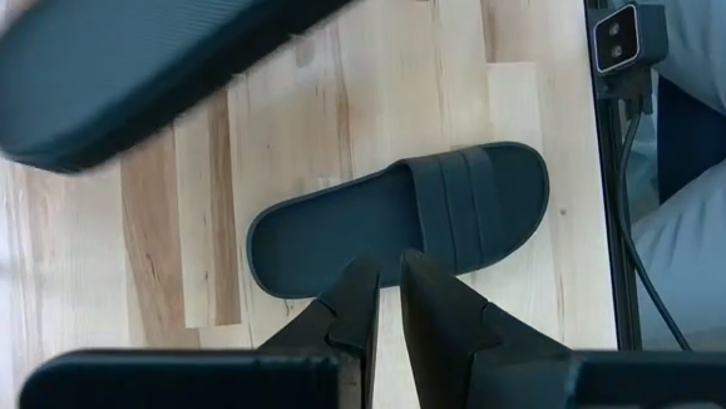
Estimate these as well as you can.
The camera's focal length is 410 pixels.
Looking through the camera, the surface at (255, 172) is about 333 mm away.
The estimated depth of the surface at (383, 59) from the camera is 345 mm.
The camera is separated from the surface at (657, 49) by 309 mm.
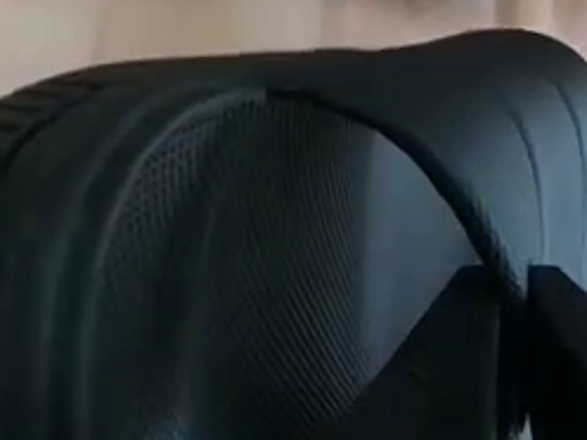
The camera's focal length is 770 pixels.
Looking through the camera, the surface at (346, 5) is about 301 mm away.
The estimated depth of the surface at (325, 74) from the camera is 108 mm.
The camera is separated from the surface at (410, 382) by 71 mm.
